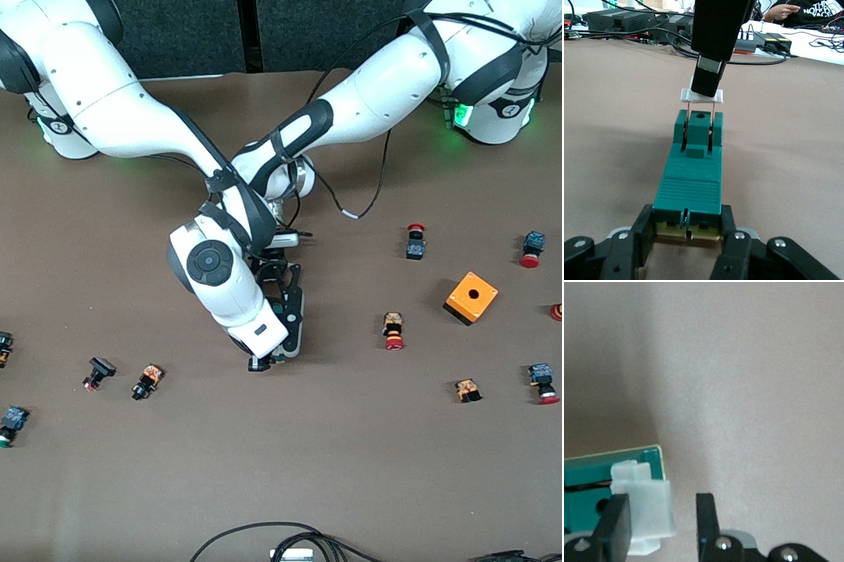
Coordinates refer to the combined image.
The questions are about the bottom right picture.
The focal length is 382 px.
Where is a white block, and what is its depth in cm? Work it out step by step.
Position in the image: (642, 512)
Edge pixels: (632, 459), (656, 544)
Apparent span = √((656 - 632)² + (544 - 459)²) = 88 px
True span ≈ 3.9 cm
Depth = focal length · true span / apparent span = 382 · 3.9 / 88 = 16.9 cm
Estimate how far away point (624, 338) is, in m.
0.227
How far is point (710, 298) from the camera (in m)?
0.235
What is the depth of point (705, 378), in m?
0.232
